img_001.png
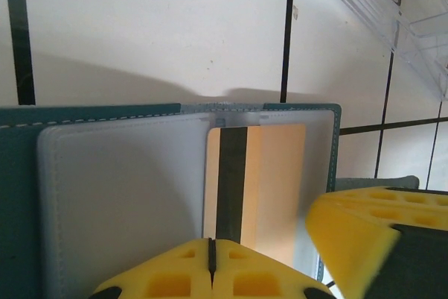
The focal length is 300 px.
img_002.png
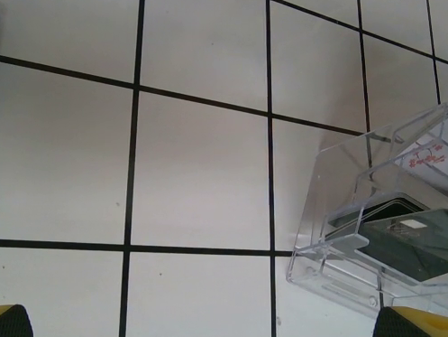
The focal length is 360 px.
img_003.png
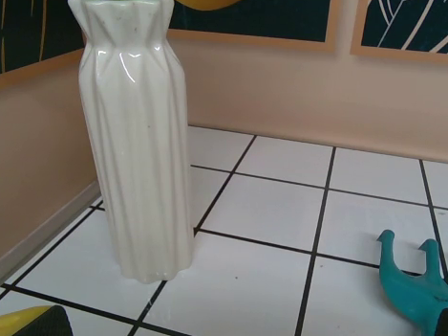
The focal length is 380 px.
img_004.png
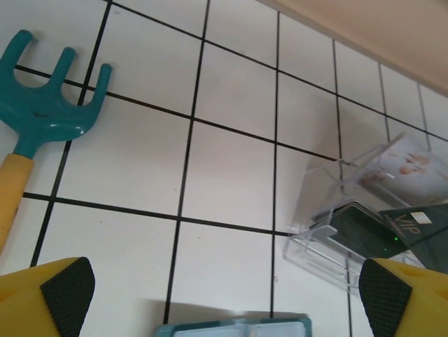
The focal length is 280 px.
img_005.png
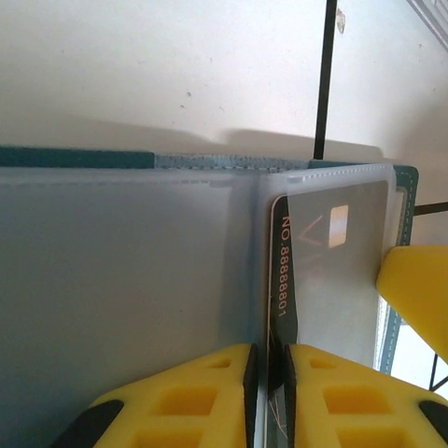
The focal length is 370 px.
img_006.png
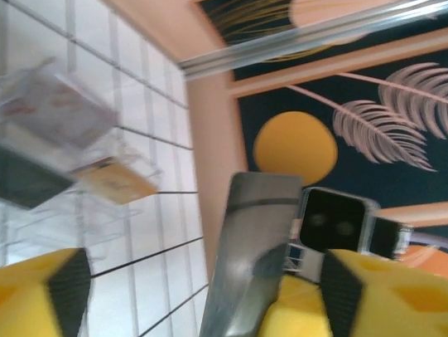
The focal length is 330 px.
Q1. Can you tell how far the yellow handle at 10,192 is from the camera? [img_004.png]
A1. 18.0 cm

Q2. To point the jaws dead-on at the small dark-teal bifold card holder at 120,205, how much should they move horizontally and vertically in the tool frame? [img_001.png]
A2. Left: 2.6 cm, up: 2.0 cm

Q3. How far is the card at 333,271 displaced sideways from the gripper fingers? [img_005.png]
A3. Right: 1.9 cm

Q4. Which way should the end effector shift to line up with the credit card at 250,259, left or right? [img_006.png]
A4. Right

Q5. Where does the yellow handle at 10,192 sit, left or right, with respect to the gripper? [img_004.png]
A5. Left

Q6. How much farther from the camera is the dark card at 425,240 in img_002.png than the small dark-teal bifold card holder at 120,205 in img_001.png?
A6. 12.5 cm

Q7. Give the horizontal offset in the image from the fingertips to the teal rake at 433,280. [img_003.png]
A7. Right: 12.1 cm

